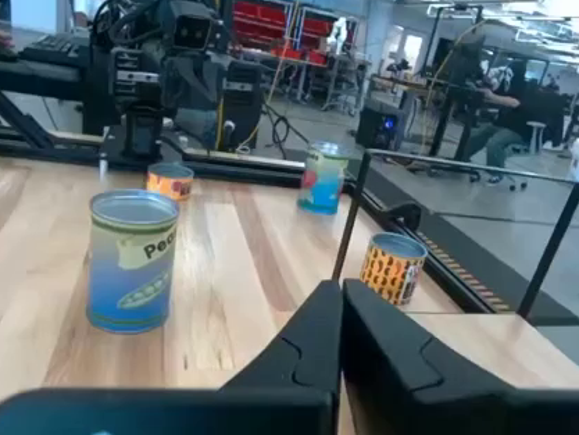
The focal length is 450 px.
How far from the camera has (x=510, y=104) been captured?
13.746 ft

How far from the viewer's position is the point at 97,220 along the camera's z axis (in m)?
0.329

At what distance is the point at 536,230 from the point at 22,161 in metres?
4.010

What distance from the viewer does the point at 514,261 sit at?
3055 mm

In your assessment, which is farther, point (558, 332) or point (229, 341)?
point (558, 332)

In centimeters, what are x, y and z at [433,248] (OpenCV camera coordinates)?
(20.2, 4.3, 62.8)

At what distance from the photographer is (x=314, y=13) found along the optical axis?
4.250 meters

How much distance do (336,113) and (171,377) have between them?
4343mm

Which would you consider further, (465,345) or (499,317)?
(499,317)

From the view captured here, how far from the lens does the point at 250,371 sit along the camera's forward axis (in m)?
0.063

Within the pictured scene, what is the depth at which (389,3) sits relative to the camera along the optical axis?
414.5 cm

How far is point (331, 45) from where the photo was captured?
4243mm

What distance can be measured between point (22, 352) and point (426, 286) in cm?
42.1

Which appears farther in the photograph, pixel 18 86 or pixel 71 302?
pixel 18 86

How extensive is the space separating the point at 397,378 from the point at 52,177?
0.666 meters

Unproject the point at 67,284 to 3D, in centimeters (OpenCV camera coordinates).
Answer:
(-19.9, 6.0, 40.5)

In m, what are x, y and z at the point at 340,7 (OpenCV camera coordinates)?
(0.474, -1.932, 4.173)

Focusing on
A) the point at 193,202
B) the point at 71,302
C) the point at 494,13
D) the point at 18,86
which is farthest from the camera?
the point at 494,13

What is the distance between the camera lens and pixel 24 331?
33.8cm

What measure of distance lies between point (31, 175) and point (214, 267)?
32.3 centimetres

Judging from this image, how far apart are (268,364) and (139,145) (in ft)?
2.295

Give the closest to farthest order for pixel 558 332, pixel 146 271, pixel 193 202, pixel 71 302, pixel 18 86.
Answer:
pixel 146 271
pixel 71 302
pixel 193 202
pixel 18 86
pixel 558 332

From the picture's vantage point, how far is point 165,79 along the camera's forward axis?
1.725 ft
